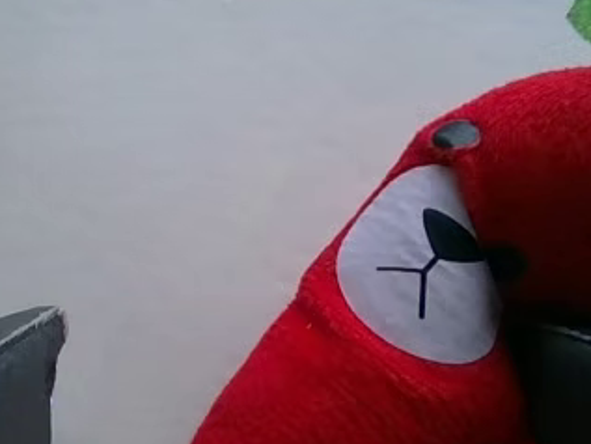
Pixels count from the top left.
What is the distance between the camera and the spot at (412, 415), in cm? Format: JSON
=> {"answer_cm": 9.2}
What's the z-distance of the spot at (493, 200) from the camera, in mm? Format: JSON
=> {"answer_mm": 89}
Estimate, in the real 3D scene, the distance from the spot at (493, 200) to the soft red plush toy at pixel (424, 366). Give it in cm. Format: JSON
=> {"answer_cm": 2.2}
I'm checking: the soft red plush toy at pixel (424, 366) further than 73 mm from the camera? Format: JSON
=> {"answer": true}
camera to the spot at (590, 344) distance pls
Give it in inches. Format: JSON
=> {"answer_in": 3.4}
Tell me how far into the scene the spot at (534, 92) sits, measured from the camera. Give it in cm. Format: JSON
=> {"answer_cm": 9.3}
